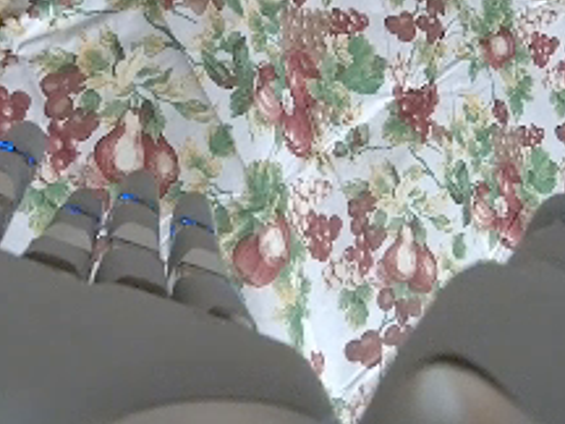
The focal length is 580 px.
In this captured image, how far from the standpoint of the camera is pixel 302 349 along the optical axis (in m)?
0.68

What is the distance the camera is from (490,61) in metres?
0.96

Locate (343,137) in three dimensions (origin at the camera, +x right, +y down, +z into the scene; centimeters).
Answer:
(7.8, -9.4, 77.3)

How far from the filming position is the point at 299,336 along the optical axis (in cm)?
67.6

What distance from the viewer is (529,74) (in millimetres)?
1014

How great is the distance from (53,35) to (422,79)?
0.53 metres

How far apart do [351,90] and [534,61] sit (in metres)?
0.43

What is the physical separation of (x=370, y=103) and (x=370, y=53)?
6.5 cm

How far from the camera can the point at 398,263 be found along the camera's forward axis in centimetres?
80.8

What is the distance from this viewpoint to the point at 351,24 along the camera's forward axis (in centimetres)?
78.3

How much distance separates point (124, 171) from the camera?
591 mm

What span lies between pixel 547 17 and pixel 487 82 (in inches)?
8.49

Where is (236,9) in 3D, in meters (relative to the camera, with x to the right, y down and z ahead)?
(-0.055, -0.219, 0.650)

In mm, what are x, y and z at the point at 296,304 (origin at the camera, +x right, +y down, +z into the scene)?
(13, 94, 678)

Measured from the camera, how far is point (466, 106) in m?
0.91

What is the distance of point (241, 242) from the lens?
63.5 centimetres
